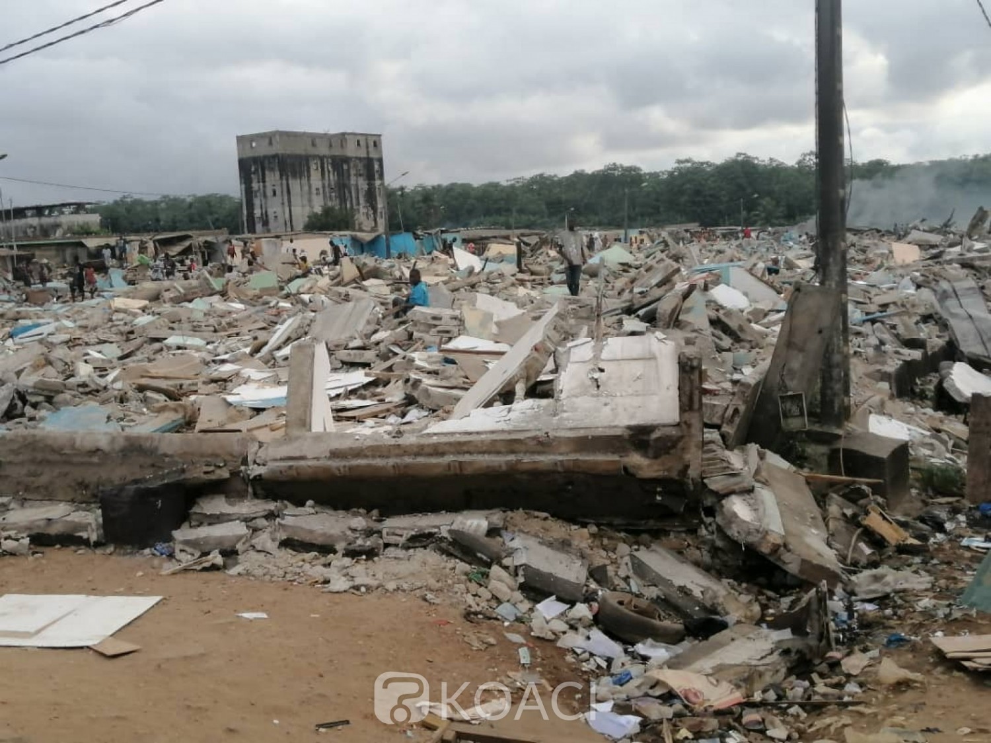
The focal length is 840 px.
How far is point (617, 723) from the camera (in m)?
3.49
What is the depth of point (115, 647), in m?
3.69
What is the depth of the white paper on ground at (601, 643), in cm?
421.5
